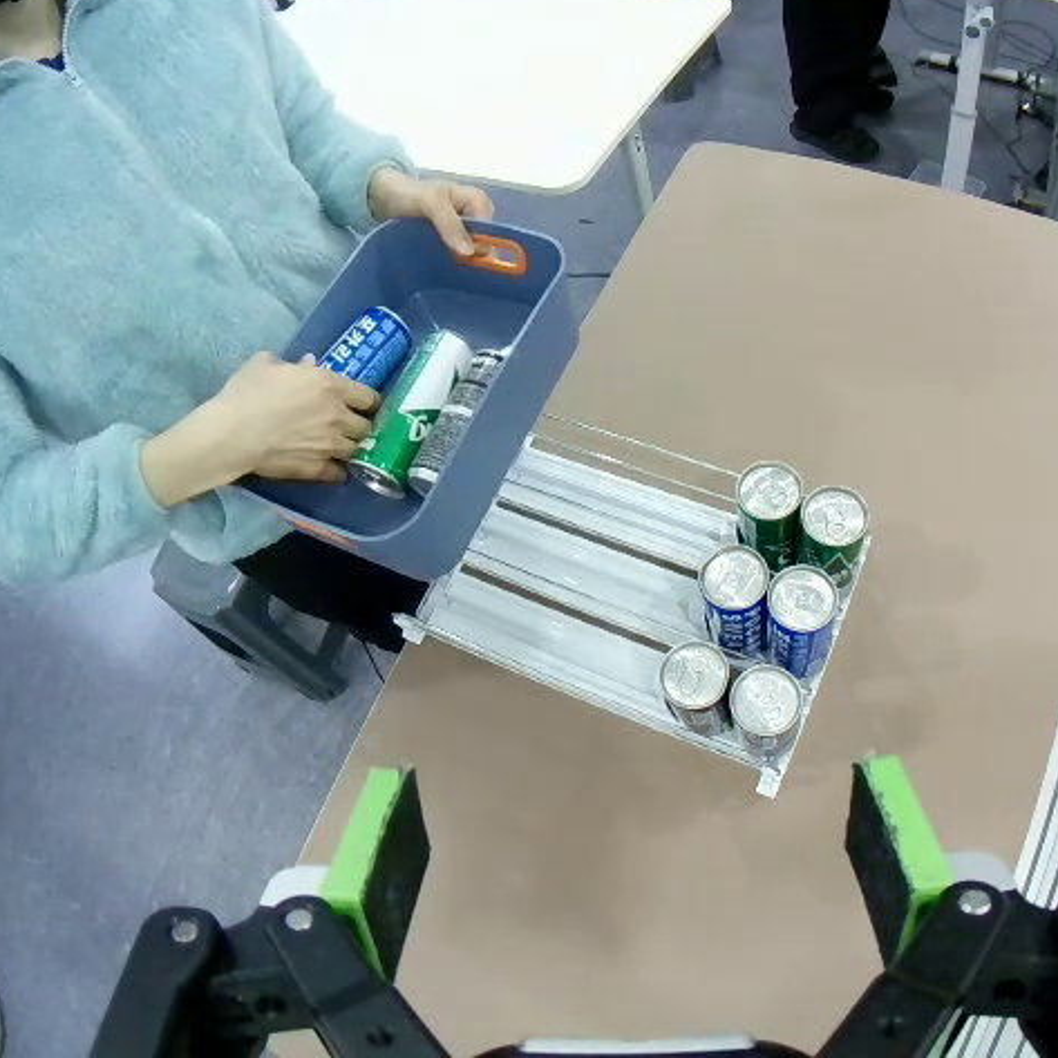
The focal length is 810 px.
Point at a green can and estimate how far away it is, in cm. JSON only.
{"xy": [766, 493], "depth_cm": 61.3}
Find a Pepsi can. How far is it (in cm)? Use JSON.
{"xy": [801, 593], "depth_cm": 57.2}
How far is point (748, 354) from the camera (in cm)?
84.4
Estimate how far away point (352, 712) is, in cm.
167.6
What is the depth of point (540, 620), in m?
0.740
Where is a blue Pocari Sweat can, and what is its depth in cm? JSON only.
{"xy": [374, 347], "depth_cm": 61.2}
